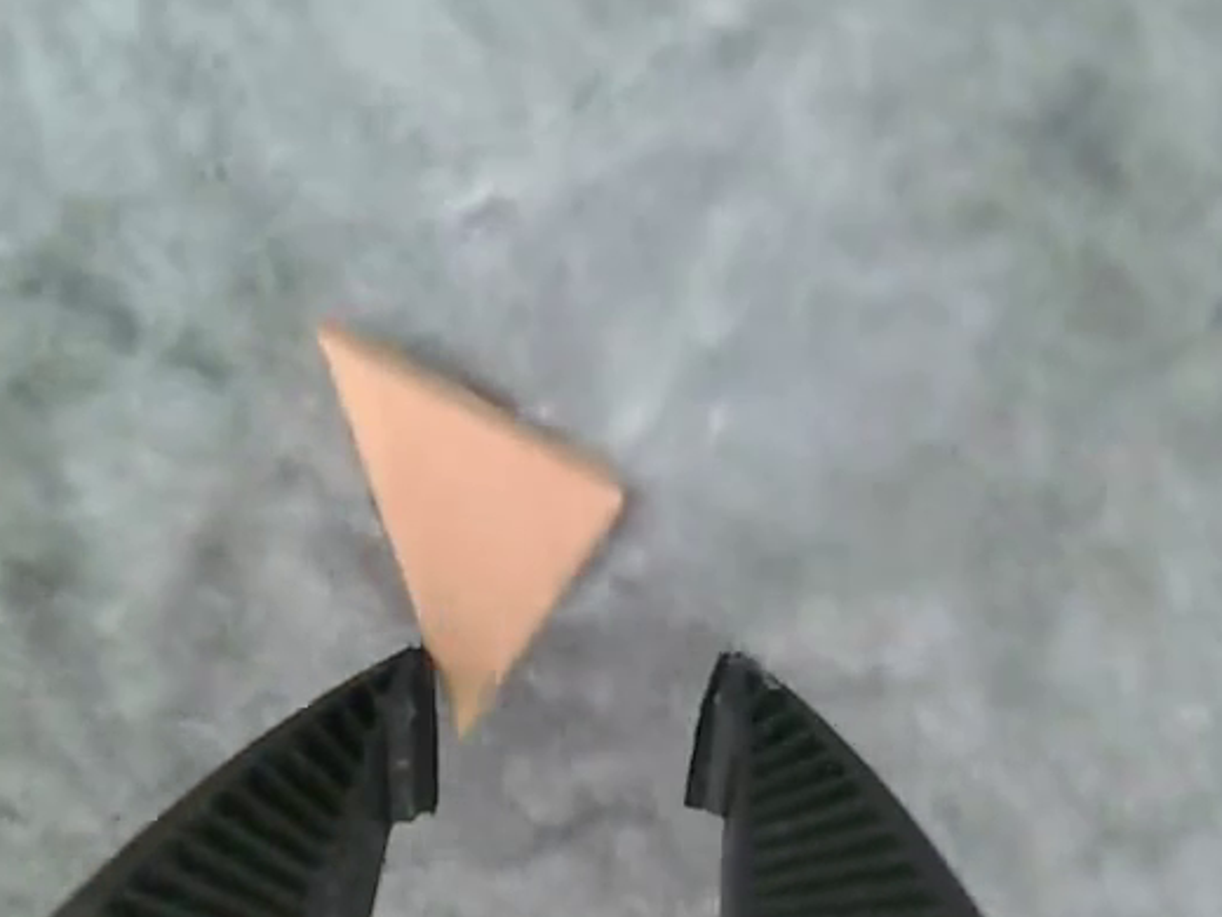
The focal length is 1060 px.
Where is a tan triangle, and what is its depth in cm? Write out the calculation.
Location: (475, 506)
Endpoints: (387, 532), (600, 457)
Size in pixels = sqrt((600 - 387)^2 + (532 - 457)^2) = 226 px
Real size ≈ 2.6 cm
Distance = focal length * real size / size in pixels = 1060 * 2.6 / 226 = 12.2 cm
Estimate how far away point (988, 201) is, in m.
0.115
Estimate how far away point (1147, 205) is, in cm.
11.8
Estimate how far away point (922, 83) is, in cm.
10.9
